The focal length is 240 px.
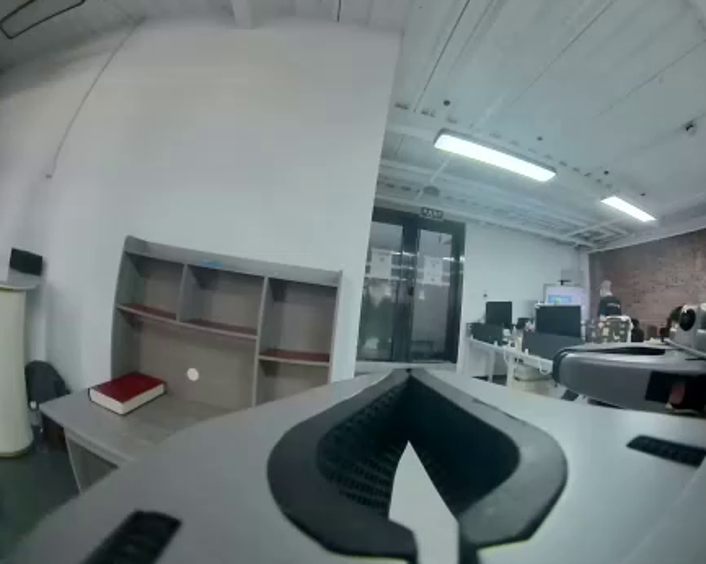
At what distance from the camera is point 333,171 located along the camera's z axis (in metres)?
1.024

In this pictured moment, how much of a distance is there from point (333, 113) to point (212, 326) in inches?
41.96

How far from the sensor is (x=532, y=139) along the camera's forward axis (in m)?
1.734

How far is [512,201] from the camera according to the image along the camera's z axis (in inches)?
108.41

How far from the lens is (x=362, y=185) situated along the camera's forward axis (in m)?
1.032

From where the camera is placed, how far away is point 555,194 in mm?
2532

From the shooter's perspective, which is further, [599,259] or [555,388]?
[599,259]

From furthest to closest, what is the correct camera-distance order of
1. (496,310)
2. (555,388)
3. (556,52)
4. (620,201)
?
1. (496,310)
2. (555,388)
3. (620,201)
4. (556,52)

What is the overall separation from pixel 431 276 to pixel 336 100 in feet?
10.280

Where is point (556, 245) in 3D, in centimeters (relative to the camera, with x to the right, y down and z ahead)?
(400.4, -62.5, 378.9)

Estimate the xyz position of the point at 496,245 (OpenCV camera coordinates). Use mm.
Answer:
(2471, -595, 3743)

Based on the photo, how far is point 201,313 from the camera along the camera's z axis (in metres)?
0.962

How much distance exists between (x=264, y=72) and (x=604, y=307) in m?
4.852

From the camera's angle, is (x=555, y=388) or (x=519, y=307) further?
(x=519, y=307)

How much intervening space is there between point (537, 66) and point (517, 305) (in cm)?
374.1

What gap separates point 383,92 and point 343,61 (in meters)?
0.315

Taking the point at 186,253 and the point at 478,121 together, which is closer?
the point at 186,253

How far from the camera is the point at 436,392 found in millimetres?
91

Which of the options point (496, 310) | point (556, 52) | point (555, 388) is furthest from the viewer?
point (496, 310)

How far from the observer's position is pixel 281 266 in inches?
38.88

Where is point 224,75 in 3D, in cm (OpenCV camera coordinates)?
(-74.5, -104.8, 100.0)

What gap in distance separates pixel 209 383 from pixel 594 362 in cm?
117.3

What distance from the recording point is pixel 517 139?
1.809 meters
